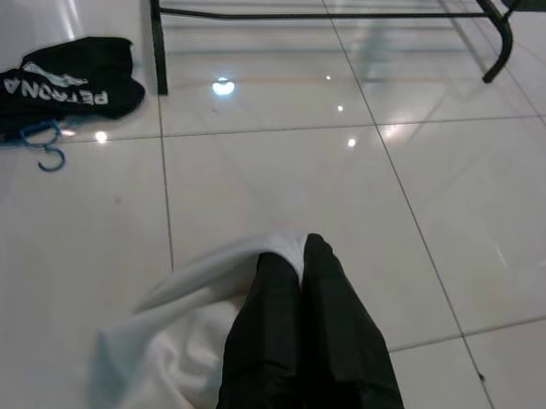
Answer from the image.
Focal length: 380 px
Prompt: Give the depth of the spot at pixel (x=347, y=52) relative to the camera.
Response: about 115.1 cm

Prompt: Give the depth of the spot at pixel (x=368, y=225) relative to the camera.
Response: about 86.6 cm

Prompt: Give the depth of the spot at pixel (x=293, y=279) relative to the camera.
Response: about 8.0 cm

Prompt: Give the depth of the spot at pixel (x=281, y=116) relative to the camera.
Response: about 97.0 cm

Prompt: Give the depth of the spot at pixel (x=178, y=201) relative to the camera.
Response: about 80.6 cm

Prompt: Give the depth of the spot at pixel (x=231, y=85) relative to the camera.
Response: about 98.9 cm

